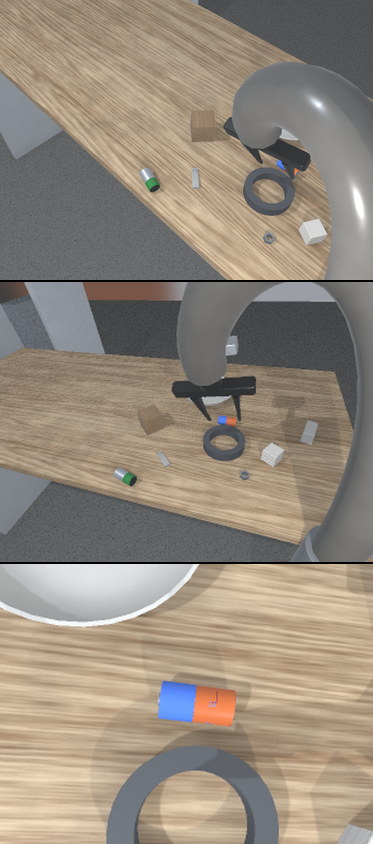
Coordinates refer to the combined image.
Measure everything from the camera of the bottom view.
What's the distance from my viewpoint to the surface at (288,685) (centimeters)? Around 25cm
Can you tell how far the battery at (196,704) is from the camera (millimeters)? Around 221mm
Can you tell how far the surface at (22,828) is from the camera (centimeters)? Around 23cm
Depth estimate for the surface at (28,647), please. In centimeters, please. Around 25cm
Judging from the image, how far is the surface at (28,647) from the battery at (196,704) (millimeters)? Around 124mm
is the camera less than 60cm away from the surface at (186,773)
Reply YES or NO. YES
